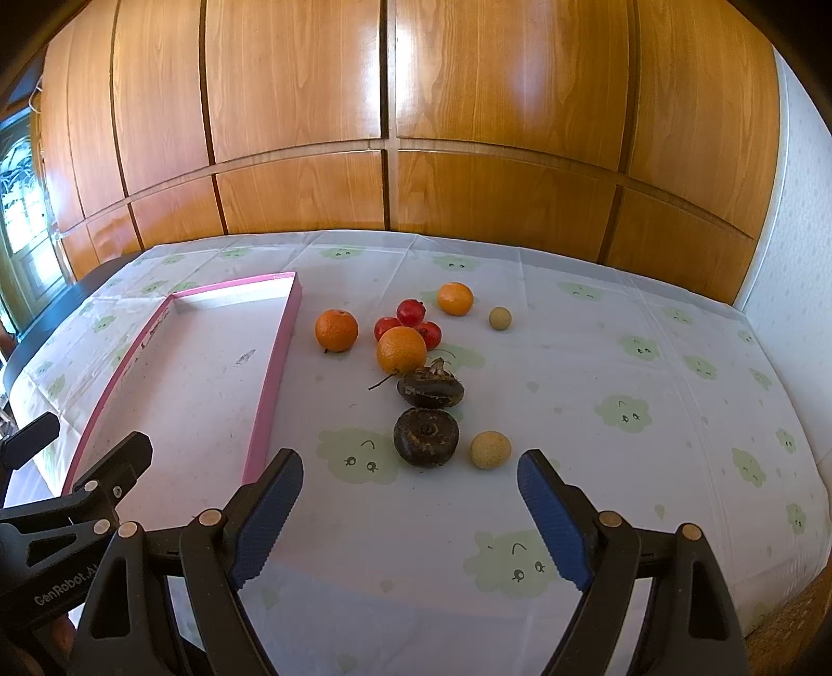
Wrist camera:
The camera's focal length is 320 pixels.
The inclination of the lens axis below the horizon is 39 deg.
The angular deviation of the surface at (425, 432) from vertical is 78 deg.
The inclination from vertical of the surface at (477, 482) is 90 deg.
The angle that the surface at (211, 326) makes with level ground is 1 deg.
